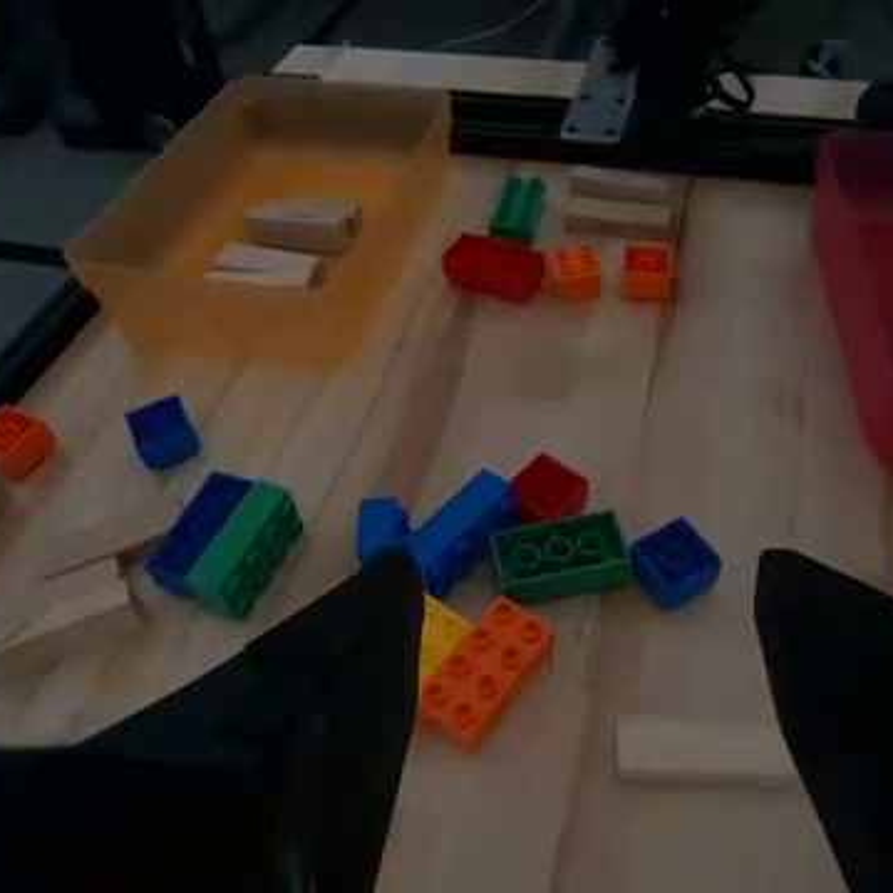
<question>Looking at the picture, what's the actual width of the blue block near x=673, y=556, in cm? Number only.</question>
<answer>3.7</answer>
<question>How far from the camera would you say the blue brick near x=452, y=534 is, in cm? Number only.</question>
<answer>38.7</answer>
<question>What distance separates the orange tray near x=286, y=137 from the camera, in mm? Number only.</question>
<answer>676</answer>
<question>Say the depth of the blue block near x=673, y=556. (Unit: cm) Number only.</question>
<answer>38.7</answer>
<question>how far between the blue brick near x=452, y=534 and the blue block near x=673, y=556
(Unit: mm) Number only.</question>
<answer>107</answer>
